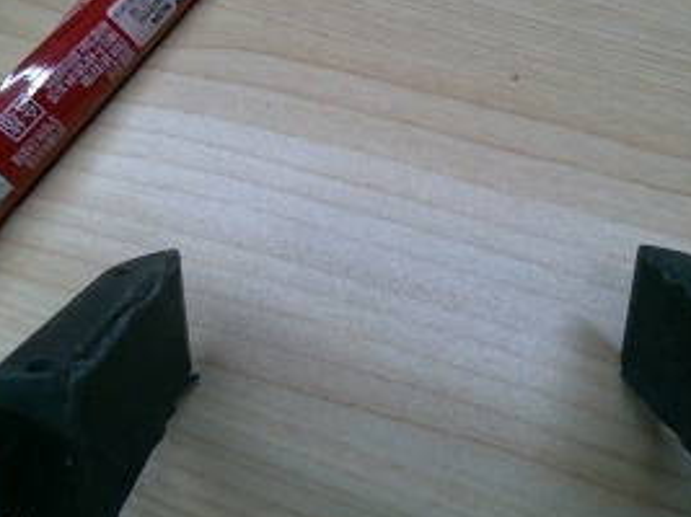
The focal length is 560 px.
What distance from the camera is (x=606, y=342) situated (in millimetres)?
105

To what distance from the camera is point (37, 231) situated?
11.8cm

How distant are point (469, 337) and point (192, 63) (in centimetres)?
9.4

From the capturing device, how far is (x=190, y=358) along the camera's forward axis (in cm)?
9.9

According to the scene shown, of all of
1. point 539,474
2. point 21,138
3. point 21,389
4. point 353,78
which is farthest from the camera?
point 353,78

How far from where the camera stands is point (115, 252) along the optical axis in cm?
11.5

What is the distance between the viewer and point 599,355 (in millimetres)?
104

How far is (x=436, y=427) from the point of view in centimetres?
9.9

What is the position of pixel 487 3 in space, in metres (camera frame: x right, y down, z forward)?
(0.038, -0.069, 0.147)

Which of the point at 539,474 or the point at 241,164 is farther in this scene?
the point at 241,164

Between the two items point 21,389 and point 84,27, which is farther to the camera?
point 84,27

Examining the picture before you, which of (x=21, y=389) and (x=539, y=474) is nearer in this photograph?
(x=21, y=389)

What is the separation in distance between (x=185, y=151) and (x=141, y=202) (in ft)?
0.05

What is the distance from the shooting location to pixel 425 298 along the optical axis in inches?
4.32

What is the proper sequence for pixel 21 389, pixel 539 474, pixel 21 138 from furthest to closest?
pixel 21 138, pixel 539 474, pixel 21 389

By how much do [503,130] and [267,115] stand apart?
0.180 feet

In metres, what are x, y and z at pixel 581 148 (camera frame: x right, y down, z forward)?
(0.054, -0.025, 0.125)

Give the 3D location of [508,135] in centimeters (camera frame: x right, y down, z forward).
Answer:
(3.7, -2.8, 12.7)

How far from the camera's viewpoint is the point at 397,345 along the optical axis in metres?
0.11

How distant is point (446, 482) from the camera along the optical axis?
95 mm

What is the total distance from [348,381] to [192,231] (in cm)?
4.5

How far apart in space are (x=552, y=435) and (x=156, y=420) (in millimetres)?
66
